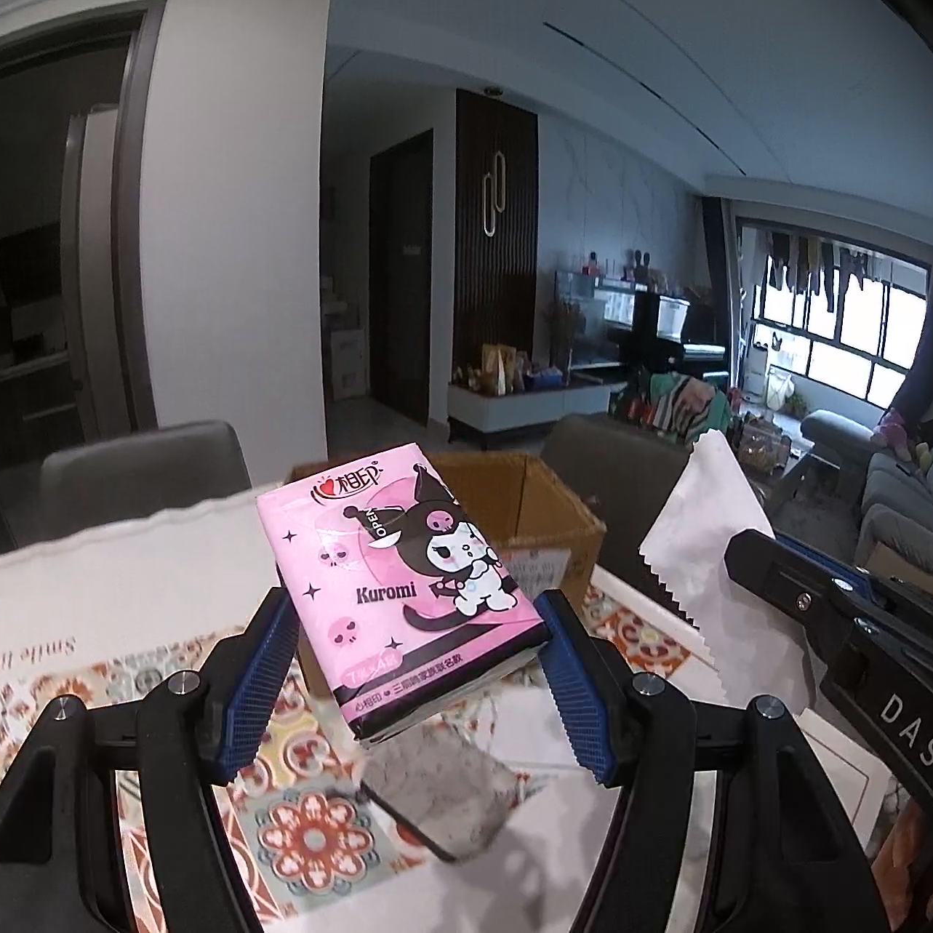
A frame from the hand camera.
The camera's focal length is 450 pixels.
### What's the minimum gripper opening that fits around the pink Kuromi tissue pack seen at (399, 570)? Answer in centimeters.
4.9 centimeters.

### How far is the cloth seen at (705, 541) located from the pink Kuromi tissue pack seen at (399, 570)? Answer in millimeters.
132 millimeters.

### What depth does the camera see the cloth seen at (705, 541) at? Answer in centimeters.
15.4 centimeters.

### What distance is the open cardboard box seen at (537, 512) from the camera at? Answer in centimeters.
41.5 centimeters.

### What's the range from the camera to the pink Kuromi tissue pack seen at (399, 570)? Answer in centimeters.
10.3 centimeters.

